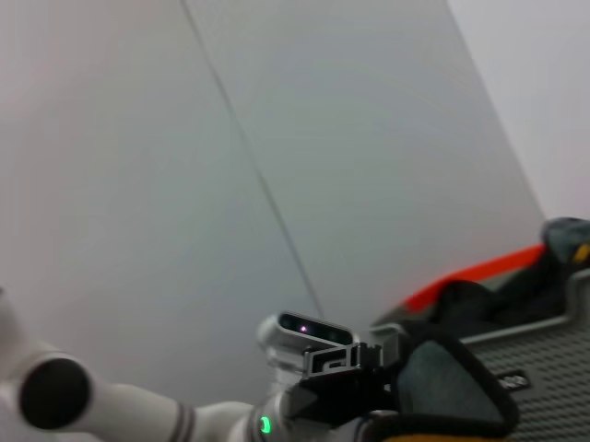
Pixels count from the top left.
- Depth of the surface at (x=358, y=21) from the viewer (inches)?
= 35.0
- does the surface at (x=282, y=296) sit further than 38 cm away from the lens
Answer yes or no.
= Yes.
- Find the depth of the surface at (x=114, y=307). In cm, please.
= 79.8
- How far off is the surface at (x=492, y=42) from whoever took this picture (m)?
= 0.896
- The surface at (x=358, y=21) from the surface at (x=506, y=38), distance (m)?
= 0.232
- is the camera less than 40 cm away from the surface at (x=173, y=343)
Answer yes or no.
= No.
